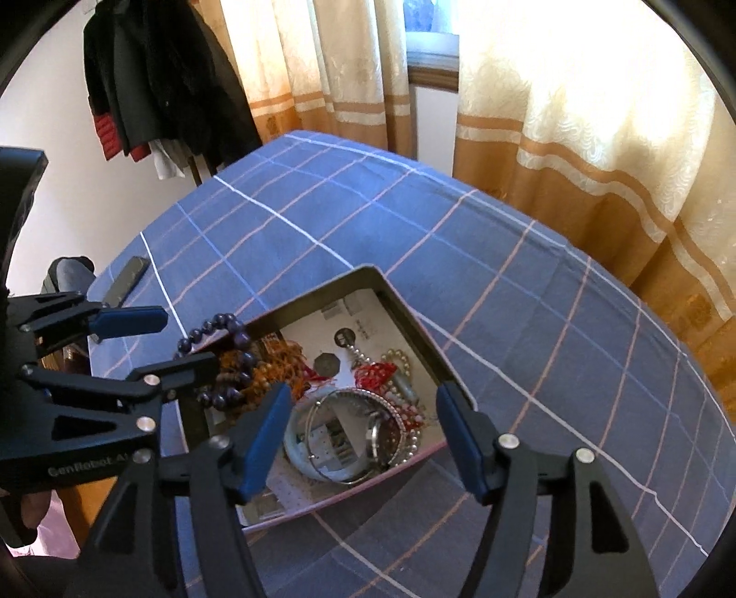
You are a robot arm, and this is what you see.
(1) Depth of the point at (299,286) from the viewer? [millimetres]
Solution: 284
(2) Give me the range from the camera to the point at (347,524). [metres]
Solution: 0.165
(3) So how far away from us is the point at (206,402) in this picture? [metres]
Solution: 0.193
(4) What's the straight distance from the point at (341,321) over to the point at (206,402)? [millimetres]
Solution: 138
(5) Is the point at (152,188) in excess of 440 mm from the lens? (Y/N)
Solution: Y
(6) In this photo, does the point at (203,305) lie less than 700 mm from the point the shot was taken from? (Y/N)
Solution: Y
